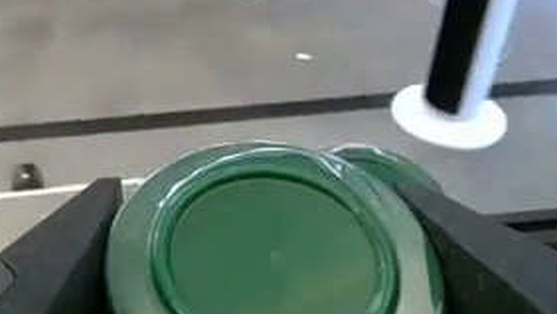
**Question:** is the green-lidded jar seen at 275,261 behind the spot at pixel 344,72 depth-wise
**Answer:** no

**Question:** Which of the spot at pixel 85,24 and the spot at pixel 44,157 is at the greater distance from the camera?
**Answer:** the spot at pixel 85,24

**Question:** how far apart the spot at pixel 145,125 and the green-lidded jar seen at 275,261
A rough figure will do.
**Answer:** 1.7 metres

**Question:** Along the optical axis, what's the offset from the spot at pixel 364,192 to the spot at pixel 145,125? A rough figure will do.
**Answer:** 1.6 metres

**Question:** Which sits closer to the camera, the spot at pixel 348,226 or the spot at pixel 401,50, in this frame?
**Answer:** the spot at pixel 348,226

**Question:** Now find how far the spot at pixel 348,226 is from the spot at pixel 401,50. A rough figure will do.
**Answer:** 2.1 metres

